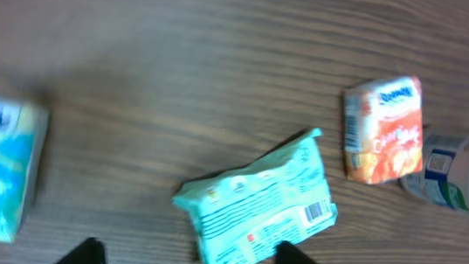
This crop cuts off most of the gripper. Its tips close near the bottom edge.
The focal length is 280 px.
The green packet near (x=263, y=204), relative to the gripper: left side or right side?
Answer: right
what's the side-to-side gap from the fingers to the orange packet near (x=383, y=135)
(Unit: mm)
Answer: right 138
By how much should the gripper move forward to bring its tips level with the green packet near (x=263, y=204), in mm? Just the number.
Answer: 87
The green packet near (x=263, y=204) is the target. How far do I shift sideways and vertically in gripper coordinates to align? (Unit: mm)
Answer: right 45 / down 41
